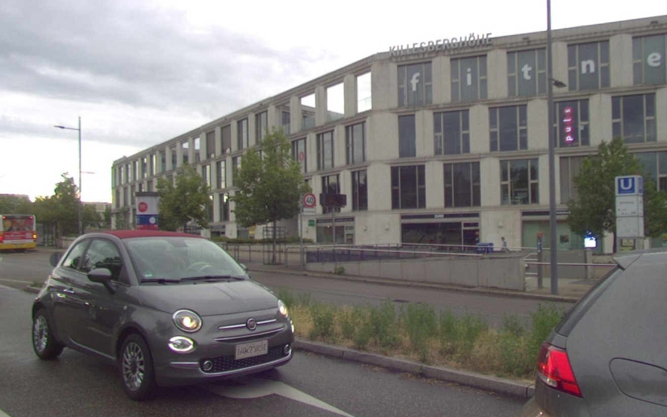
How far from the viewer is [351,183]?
43320 millimetres

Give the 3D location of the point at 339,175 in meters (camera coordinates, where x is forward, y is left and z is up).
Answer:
(44.47, -0.58, 2.80)

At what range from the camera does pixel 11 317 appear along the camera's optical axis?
30.5 ft

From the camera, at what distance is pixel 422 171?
134 ft

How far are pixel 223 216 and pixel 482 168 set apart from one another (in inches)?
1390

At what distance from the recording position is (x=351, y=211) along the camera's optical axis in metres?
43.2

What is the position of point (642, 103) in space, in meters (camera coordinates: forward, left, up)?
(34.48, -21.48, 7.13)

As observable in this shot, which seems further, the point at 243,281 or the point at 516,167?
the point at 516,167

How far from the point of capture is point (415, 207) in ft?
131

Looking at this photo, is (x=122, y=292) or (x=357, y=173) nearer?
(x=122, y=292)

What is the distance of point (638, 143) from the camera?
3444 cm

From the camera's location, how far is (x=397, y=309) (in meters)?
11.4

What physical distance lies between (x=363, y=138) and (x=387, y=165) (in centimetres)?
362

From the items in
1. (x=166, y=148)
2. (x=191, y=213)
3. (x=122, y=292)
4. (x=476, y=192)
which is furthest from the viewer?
(x=166, y=148)

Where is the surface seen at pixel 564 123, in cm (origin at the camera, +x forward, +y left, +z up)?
(3623, -1684, 597)

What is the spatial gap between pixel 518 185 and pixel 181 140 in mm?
48574

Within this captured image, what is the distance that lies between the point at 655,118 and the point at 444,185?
1506cm

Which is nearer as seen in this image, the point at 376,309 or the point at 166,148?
the point at 376,309

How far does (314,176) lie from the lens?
155 feet

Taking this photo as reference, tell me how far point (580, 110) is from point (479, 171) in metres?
8.11

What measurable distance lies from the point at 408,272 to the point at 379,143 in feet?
79.6

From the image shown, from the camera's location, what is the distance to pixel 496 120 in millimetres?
37815

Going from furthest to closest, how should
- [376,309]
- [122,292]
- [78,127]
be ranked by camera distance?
[78,127] → [376,309] → [122,292]
